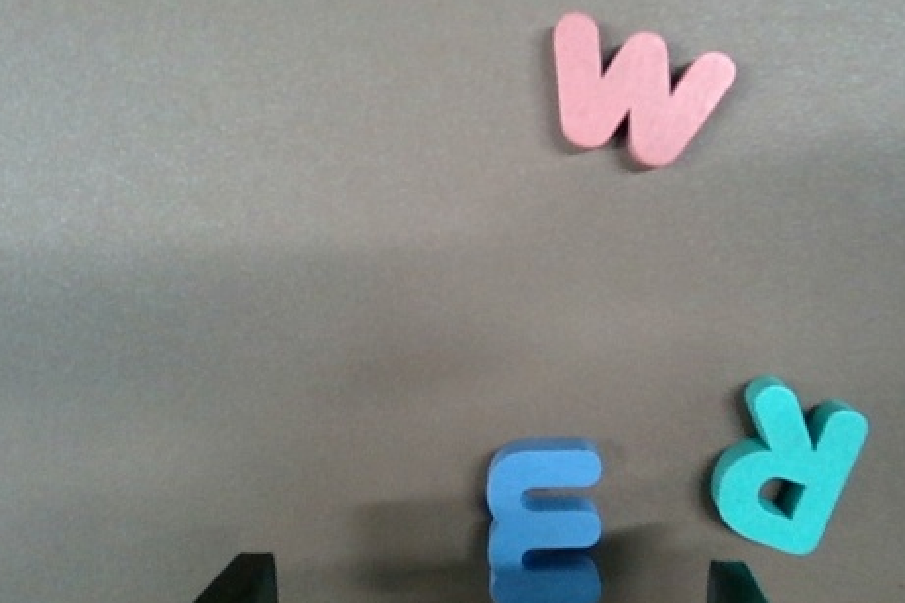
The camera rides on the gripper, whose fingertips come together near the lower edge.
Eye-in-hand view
Operator check: the blue zigzag letter at x=540, y=537 left or right of TCP? Right
